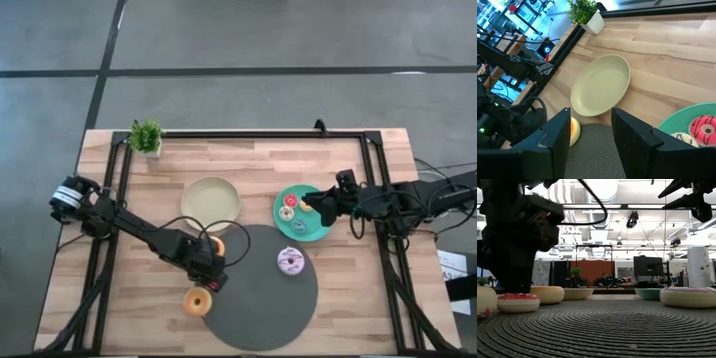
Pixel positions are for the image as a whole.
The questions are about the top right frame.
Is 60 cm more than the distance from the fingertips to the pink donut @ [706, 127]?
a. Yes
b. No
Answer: a. Yes
